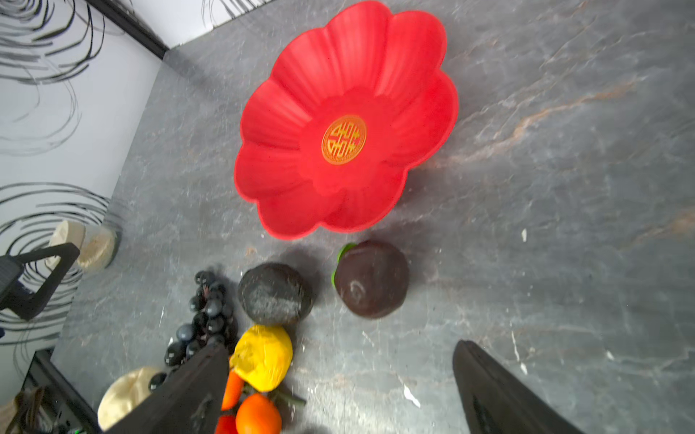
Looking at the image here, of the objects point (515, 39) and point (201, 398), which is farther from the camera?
point (515, 39)

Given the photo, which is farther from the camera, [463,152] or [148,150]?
[148,150]

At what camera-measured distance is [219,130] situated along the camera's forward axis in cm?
42.5

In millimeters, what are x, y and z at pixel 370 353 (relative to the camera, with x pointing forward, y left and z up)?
(219, -27, -116)

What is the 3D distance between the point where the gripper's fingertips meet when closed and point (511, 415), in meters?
0.06

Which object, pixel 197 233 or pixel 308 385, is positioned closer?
pixel 308 385

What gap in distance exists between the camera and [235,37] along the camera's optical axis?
488 mm

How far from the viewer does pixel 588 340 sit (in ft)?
0.52

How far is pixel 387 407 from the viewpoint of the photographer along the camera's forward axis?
20.2 centimetres

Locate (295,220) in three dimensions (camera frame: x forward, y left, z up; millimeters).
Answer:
(249, 45, -5)

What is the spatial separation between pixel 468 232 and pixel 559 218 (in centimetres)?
6.2

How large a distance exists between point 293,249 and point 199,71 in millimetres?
470

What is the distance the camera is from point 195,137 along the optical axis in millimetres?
456

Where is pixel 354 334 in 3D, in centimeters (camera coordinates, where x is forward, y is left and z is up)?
(23.0, -1.4, -10.6)

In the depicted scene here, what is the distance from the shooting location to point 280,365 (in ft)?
0.74

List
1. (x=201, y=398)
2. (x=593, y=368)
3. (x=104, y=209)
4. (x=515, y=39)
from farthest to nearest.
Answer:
(x=104, y=209)
(x=515, y=39)
(x=593, y=368)
(x=201, y=398)

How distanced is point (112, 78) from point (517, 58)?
2.739ft

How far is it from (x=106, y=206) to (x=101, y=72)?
0.30 metres

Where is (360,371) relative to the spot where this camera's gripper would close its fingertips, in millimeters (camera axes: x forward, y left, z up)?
(124, -20, -81)

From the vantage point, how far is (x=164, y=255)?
0.40m

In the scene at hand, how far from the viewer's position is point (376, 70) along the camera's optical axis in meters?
0.28

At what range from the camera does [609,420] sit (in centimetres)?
14.7

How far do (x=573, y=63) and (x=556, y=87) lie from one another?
0.075ft

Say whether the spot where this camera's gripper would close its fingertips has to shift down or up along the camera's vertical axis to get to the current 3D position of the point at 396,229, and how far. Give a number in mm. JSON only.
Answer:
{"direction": "up", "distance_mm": 37}

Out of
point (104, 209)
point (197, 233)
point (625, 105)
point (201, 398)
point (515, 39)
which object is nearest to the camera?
point (201, 398)

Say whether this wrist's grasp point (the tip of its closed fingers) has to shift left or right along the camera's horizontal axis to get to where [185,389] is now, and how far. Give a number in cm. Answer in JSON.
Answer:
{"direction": "left", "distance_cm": 4.4}

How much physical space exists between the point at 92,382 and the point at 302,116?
53.3 centimetres
